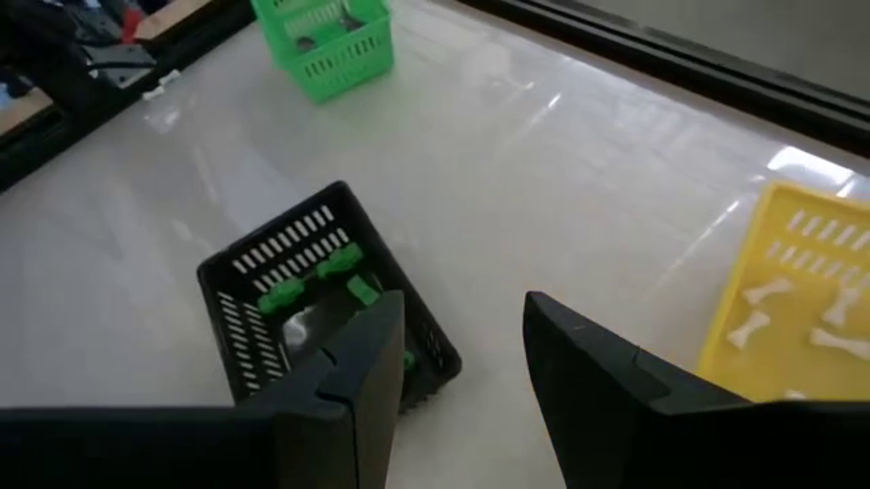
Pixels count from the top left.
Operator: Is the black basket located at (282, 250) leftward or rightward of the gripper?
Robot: Left.
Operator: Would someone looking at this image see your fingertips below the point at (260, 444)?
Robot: No.
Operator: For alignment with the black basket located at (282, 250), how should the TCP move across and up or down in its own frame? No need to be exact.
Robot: 11 centimeters left / 6 centimeters down.
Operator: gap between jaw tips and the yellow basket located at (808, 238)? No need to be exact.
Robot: Approximately 23 centimeters.
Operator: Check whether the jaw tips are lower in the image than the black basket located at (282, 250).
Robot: Yes.
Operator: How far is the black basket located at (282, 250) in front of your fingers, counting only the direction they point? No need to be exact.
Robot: Approximately 19 centimeters.
